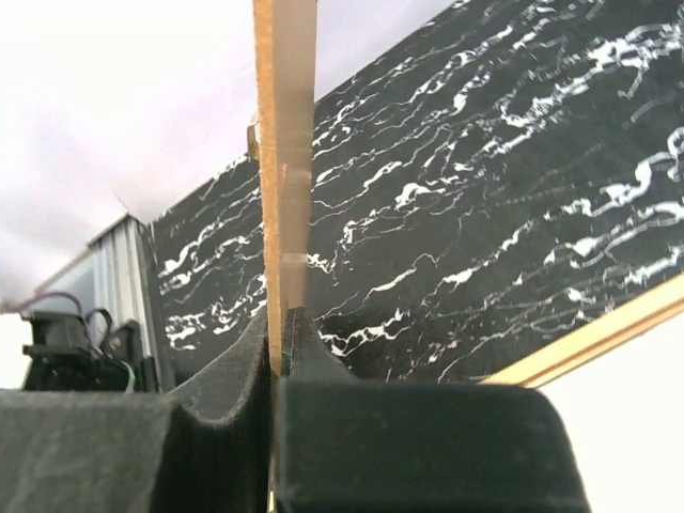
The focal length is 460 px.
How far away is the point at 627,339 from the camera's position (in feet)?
1.197

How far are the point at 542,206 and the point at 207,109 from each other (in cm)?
48.6

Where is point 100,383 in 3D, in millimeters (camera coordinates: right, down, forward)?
(-275, 144, 504)

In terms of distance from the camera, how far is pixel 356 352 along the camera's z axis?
0.462 metres

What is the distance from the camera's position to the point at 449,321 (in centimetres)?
43.8

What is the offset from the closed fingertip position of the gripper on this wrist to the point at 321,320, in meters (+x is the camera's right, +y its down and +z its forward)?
(-0.004, 0.050, 0.352)

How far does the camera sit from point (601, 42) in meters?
0.526

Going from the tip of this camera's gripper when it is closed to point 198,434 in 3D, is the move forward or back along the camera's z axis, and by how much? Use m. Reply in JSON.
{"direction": "back", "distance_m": 0.106}

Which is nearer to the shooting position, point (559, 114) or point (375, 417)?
point (375, 417)

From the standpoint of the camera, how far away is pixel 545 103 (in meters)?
0.517

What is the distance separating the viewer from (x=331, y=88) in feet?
2.295

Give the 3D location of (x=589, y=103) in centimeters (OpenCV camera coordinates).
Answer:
(25.3, -15.7, 49.4)

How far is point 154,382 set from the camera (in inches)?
21.94

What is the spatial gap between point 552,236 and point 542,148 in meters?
0.107

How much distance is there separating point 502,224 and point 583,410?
18.4cm

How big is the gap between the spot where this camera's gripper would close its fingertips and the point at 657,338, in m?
0.330

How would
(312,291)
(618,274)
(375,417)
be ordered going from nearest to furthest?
(375,417)
(618,274)
(312,291)

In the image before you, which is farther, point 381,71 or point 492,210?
point 381,71

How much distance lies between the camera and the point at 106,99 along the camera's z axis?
0.616 meters

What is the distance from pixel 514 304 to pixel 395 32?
18.36 inches

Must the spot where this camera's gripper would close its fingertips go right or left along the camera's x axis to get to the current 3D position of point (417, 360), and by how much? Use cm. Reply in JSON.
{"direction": "right", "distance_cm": 8.8}

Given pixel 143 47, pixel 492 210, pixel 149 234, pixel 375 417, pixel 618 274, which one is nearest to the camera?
pixel 375 417

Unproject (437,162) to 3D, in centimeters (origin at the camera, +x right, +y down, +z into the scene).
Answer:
(10.8, -10.7, 54.0)

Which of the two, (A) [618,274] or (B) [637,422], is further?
(A) [618,274]

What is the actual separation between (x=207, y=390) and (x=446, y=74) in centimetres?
60.9

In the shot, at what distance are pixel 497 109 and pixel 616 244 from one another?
21.1cm

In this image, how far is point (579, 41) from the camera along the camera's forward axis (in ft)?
1.772
